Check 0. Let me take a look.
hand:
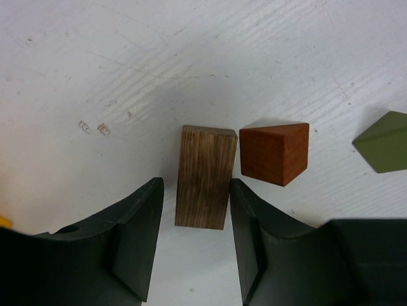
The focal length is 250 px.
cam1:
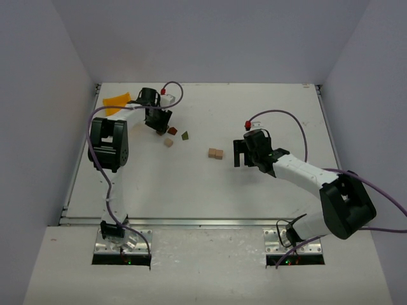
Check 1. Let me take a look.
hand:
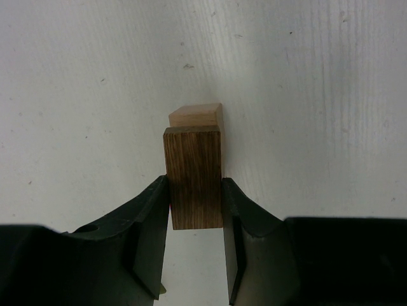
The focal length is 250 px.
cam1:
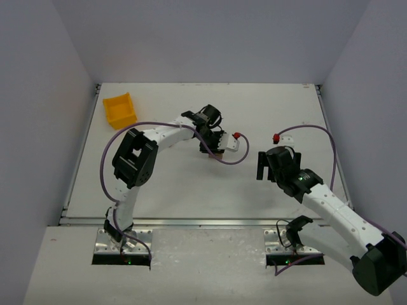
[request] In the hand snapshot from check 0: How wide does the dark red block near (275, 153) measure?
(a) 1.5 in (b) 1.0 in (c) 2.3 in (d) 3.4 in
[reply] a
